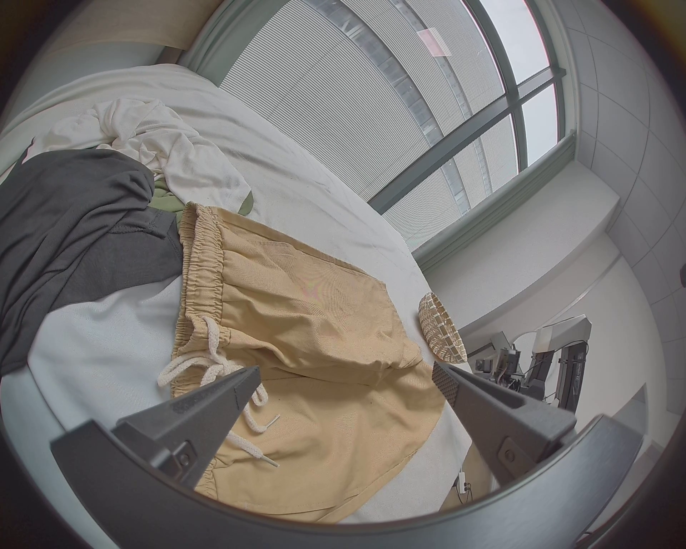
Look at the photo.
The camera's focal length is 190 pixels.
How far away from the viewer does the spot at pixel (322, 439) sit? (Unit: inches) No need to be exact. The camera is 6 in from the spot at pixel (322, 439).
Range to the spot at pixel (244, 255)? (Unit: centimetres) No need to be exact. It's about 18 cm away.
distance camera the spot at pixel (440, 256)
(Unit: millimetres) About 1816 mm.
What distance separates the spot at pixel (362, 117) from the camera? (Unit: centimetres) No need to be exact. About 94 cm from the camera.
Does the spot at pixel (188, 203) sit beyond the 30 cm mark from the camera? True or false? false
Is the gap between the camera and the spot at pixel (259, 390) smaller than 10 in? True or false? true
